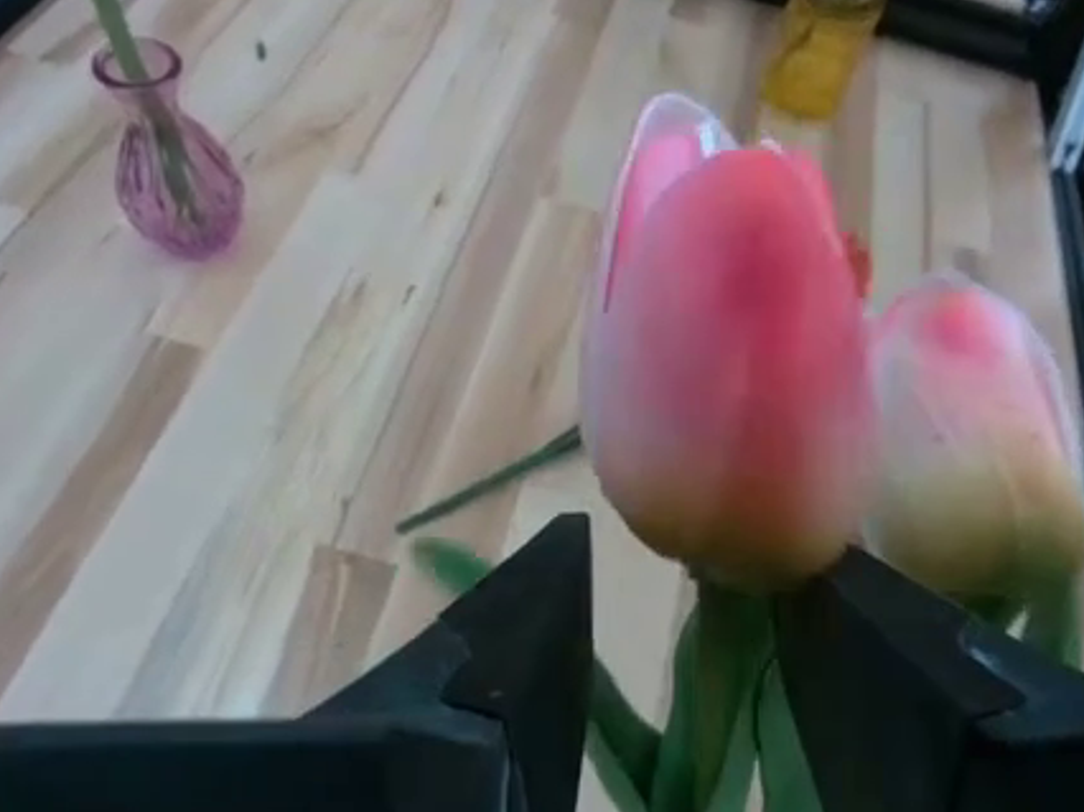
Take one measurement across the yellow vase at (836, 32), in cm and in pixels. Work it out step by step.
Actual size ≈ 6.3 cm
Opposite edges: (784, 9), (866, 45)
Size in the image = √((866 - 784)² + (45 - 9)²) = 90 px
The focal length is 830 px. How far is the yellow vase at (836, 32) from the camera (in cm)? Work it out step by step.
Distance = focal length · actual size / size in the image = 830 · 6.3 / 90 = 58.1 cm
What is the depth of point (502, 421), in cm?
43.8
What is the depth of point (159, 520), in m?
0.379
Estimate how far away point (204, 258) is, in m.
0.458
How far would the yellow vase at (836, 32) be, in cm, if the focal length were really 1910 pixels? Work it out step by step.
Distance = focal length · actual size / size in the image = 1910 · 6.3 / 90 = 133.7 cm
